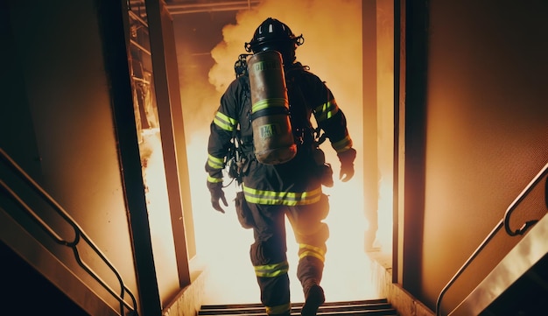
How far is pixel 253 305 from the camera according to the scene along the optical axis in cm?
311

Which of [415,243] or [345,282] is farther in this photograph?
[345,282]

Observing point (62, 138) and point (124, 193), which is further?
point (124, 193)

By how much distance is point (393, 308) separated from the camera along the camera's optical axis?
288cm

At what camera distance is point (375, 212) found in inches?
154

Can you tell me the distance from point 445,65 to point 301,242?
184cm

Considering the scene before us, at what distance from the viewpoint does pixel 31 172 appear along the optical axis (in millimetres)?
1590

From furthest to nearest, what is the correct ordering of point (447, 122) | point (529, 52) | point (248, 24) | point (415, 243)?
point (248, 24)
point (415, 243)
point (447, 122)
point (529, 52)

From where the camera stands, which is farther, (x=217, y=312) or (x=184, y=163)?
(x=184, y=163)

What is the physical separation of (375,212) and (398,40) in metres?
2.33

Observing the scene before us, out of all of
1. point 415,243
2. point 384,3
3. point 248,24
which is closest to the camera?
point 415,243

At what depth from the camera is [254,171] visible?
2.32 m

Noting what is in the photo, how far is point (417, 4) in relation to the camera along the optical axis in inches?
90.7

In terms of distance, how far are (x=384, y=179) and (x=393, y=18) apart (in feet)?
5.60

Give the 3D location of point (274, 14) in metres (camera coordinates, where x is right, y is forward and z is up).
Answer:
(0.01, 4.21, 2.16)

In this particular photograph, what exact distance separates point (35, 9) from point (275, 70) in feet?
4.76

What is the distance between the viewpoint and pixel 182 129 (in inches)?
149

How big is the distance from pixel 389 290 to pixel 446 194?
1.33 meters

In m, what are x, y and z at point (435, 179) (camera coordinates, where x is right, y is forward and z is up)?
(1.37, 2.38, -0.19)

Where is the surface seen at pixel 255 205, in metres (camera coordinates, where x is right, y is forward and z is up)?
(-0.16, 2.36, -0.40)

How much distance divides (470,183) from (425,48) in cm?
115

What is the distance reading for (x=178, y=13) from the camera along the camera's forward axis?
4.31 metres

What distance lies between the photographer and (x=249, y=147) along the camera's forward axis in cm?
239
